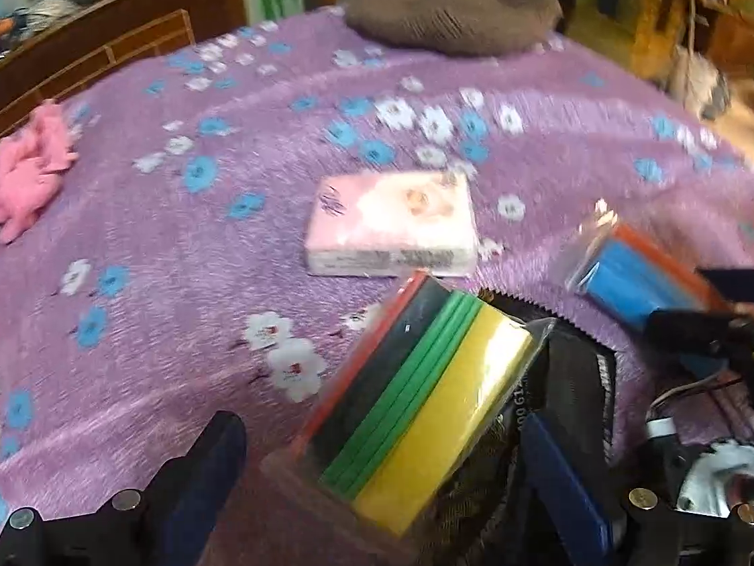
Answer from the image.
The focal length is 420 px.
[request] Before I go further, how long is the pink tissue pack, in meters? Leave out the unit.
[reply] 0.069
[request] What distance is the pink tissue pack from the camera at, in meters? Leave out the unit.
[reply] 0.166
